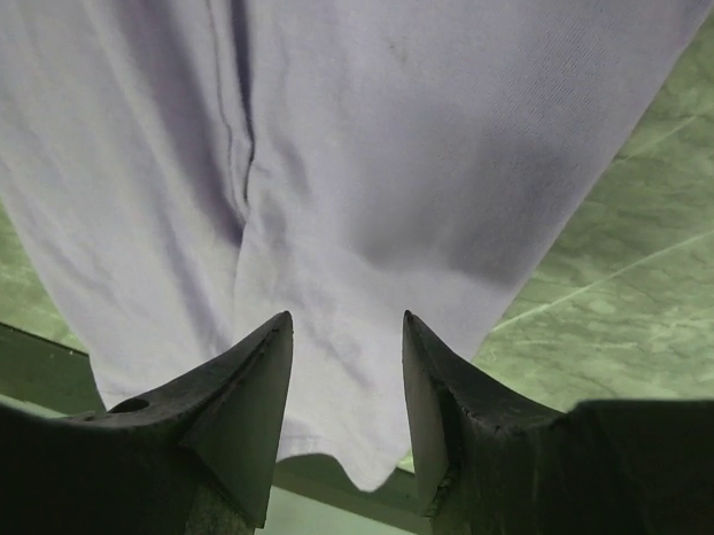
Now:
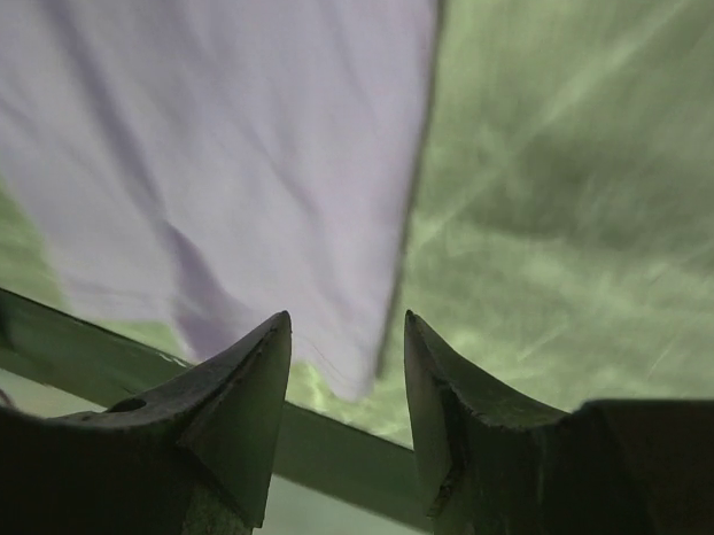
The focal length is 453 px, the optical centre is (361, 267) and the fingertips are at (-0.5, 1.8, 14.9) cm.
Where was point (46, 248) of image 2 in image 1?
[52, 289]
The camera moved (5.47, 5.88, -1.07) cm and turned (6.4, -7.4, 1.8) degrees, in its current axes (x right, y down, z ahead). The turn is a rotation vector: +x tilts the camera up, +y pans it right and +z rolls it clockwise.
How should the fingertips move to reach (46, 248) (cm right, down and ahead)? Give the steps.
Match in image 1: (52, 289)
Lens distortion: small
Without the rotation = (52, 289) rotated by (-6.4, 7.4, -1.8) degrees = (130, 345)
Shift in y = 345 - 248 = 97 px
Pixels from centre = 345 - 267 = 78 px
Depth = (focal length * move down - pixels from centre * move ahead) / shift = (453 * 5.88 - 78 * (-1.07)) / 97 = (2663.64 - (-83.46)) / 97 = 2747.1 / 97 = 28.3 cm
Right of the camera ~ -20.0 cm
Down from the camera ~ -1.2 cm
Offset = (right, down, depth) - fingertips = (-20.0, -1.2, 28.3) - (-0.5, 1.8, 14.9) = (-19.5, -3.0, 13.4) cm
Between the fingers? no
